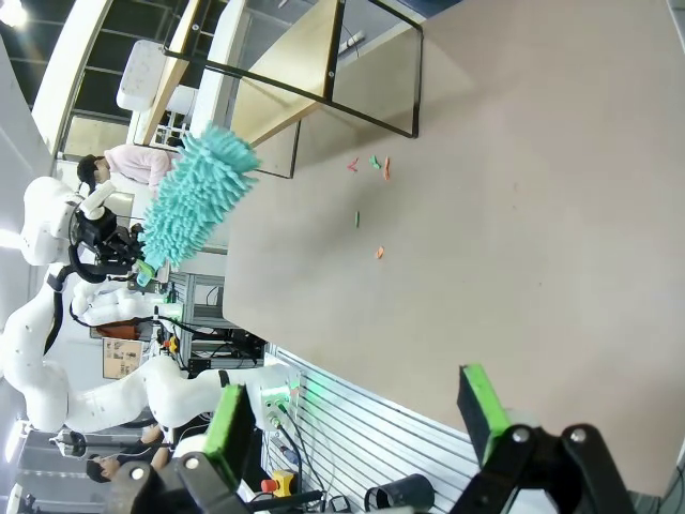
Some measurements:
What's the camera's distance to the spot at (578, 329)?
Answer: Approximately 31.7 cm.
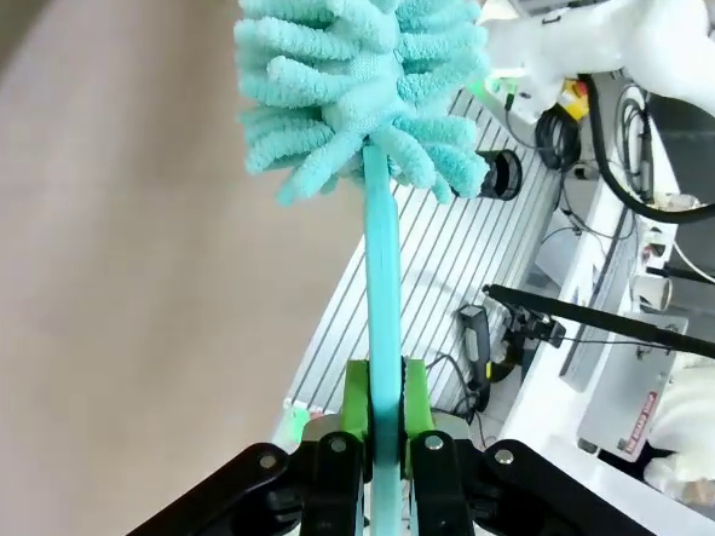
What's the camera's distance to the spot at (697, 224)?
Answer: Approximately 206.0 cm.
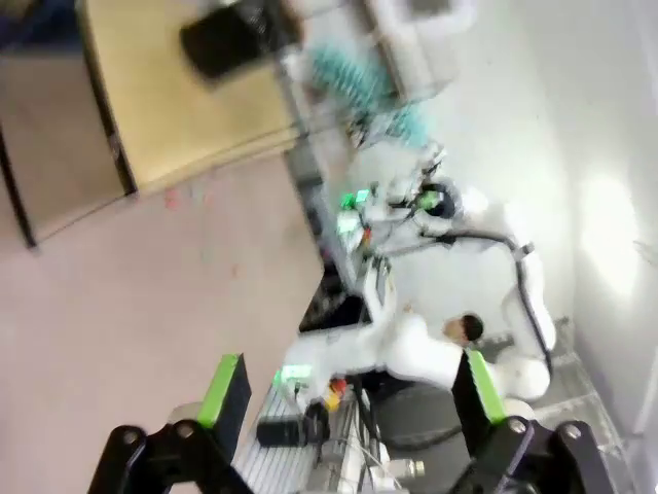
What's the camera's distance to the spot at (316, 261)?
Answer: Approximately 105.4 cm.
